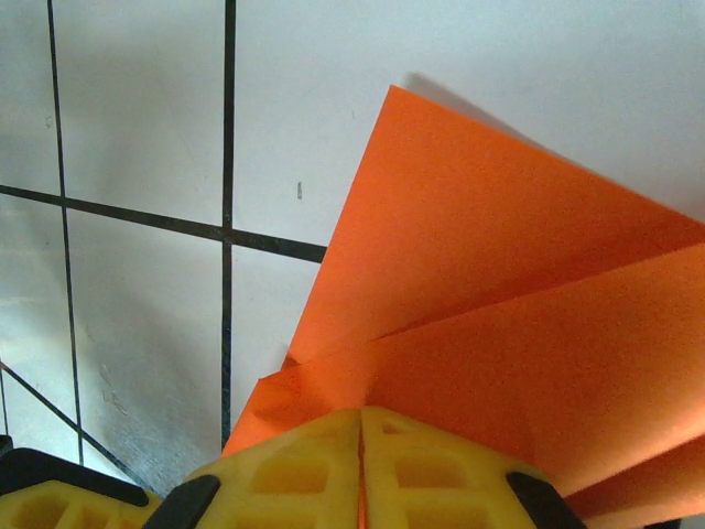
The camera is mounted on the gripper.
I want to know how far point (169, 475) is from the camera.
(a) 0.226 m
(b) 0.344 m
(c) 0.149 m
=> c
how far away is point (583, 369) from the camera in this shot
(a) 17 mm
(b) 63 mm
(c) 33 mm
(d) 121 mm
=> b
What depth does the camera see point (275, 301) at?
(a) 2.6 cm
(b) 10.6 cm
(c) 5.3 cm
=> b
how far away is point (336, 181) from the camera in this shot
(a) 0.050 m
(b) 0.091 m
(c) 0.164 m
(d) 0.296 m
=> b
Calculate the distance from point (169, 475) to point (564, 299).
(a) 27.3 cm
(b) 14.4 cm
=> b
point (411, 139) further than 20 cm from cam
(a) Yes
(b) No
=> b
